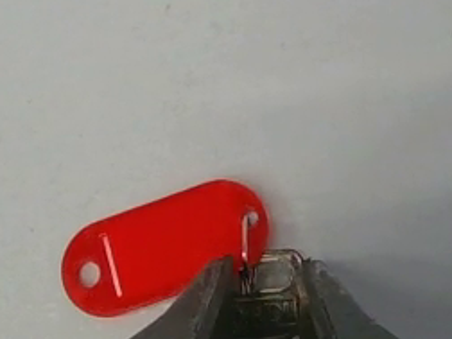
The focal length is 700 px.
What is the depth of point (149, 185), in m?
0.162
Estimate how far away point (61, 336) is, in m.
0.161
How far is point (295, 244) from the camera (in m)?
0.157
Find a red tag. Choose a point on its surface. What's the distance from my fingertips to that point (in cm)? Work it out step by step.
Where the fingertips would meet: pixel (264, 276), depth ≈ 14.9 cm
Red tag: pixel (128, 262), depth ≈ 15.6 cm
Forward = object depth - fingertip depth = 15.6 - 14.9 = 0.7 cm
Right of the fingertips ≈ -3.0 cm
Down from the fingertips ≈ -0.2 cm
Total distance = sqrt(forward^2 + right^2 + down^2) = sqrt(0.7^2 + (-3.0)^2 + (-0.2)^2) = 3.1 cm
